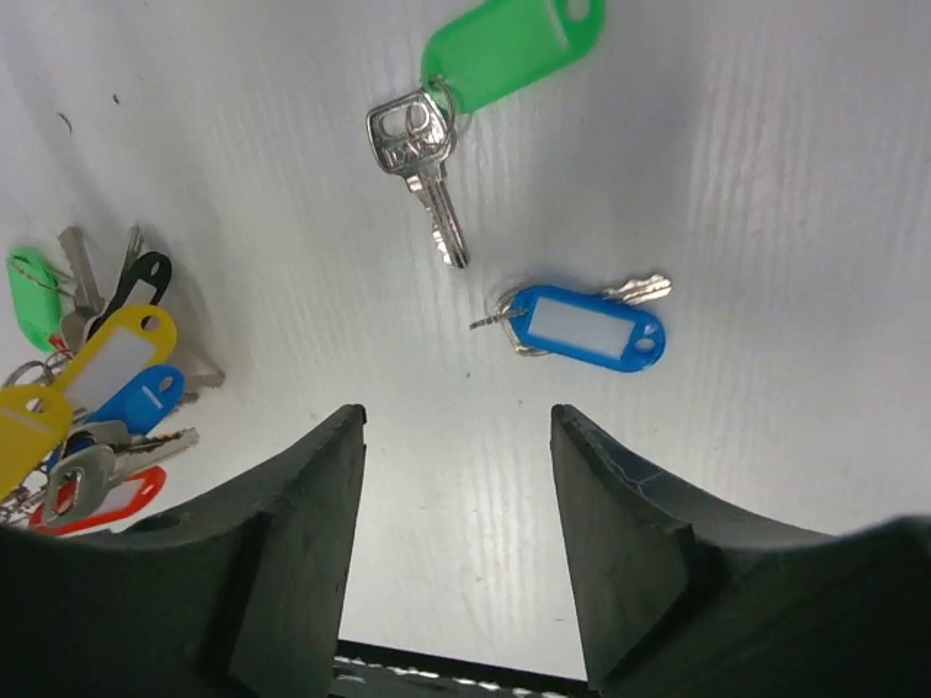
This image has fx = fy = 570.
Leave the leftmost of the two items and take the other. Which one gets taken, the blue tag located at x=597, y=330 or the yellow tag located at x=137, y=338?
the blue tag
If a scanner swept across the photo starting from its left edge, which would it reach first, the blue tag located at x=597, y=330 or the yellow tag located at x=137, y=338?
the yellow tag
